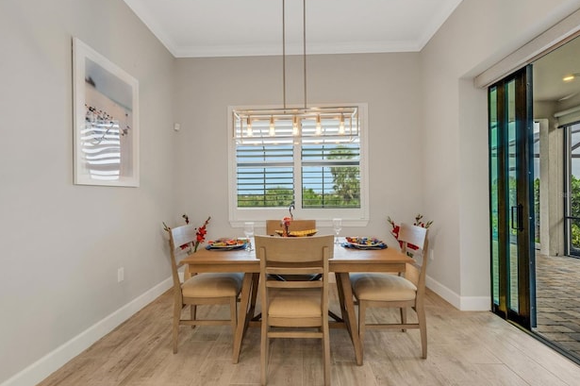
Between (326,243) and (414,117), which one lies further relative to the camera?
(414,117)

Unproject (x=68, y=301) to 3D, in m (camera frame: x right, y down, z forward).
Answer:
(-1.55, 0.76, 2.19)

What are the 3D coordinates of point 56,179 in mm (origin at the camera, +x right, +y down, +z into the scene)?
(-1555, -88, 2085)

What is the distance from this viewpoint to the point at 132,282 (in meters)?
3.02

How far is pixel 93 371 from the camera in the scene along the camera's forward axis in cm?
206

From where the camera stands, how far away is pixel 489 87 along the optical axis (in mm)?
3021

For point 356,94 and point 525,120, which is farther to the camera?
point 356,94

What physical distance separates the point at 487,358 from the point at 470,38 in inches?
105

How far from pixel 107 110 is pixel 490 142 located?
3516 millimetres

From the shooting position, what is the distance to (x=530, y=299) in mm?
2565

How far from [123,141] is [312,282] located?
2187 millimetres

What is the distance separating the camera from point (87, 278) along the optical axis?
2378mm

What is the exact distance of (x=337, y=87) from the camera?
406cm

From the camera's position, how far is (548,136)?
2411mm

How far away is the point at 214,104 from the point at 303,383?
134 inches

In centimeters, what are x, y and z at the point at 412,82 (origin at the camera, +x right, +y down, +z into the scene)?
(157, -142, 402)

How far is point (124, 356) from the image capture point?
7.36 feet

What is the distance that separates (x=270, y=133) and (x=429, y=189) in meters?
2.20

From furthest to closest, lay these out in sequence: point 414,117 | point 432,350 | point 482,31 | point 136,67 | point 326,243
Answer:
point 414,117 > point 136,67 > point 482,31 > point 432,350 > point 326,243

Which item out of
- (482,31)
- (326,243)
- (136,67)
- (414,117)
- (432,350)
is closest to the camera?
(326,243)

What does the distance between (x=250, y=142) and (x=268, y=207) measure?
1.54 meters

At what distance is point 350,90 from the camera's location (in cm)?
406
